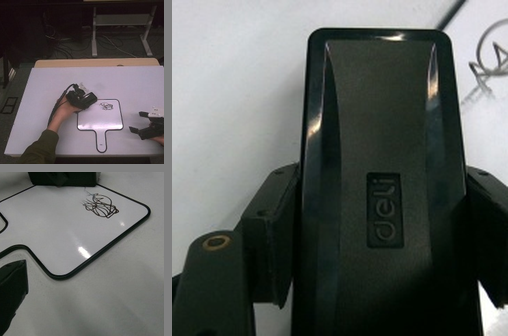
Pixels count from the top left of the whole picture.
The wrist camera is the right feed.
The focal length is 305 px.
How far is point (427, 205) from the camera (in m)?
0.080
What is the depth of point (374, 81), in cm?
9.0
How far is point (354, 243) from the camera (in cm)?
7.7
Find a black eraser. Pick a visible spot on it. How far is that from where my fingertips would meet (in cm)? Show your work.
Where the fingertips would meet: pixel (377, 188), depth ≈ 11.4 cm
Black eraser: pixel (379, 174), depth ≈ 8.2 cm
Forward = object depth - fingertip depth = 8.2 - 11.4 = -3.2 cm
Right of the fingertips ≈ -0.2 cm
Down from the fingertips ≈ -0.6 cm
Distance = √(forward² + right² + down²) = √((-3.2)² + (-0.2)² + (-0.6)²) = 3.3 cm
